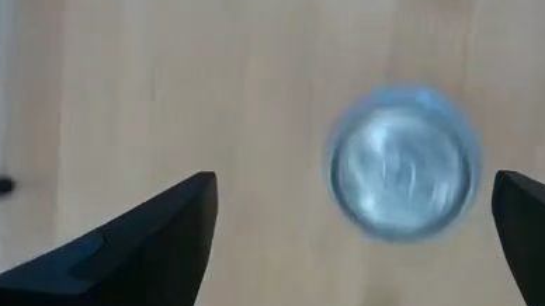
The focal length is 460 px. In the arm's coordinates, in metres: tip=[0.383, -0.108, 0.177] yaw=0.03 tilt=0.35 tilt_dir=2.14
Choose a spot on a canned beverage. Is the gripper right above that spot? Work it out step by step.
Canned beverage: pixel (405, 149)
Spot straight below the gripper: (377, 126)
Error right in the picture ≈ 0.018 m
Error up in the picture ≈ -0.015 m
Picture right, in the arm's axes = (cos(yaw), sin(yaw)) = (cos(0.03), sin(0.03)) = (1.000, 0.030)
Picture up, in the arm's axes = (-sin(yaw), cos(yaw)) = (-0.030, 1.000)
Move = error right × picture right + error up × picture up = 0.018 × (1.000, 0.030) + (-0.015) × (-0.030, 1.000) = (0.018, -0.014) m
New position = tip + move = (0.383, -0.108) + (0.018, -0.014) = (0.401, -0.122) m
Distance to move = √(0.018² + (-0.014)²) = 0.023 m
Lined up (within 0.02 m)? 0.023 ≥ 0.02, so no
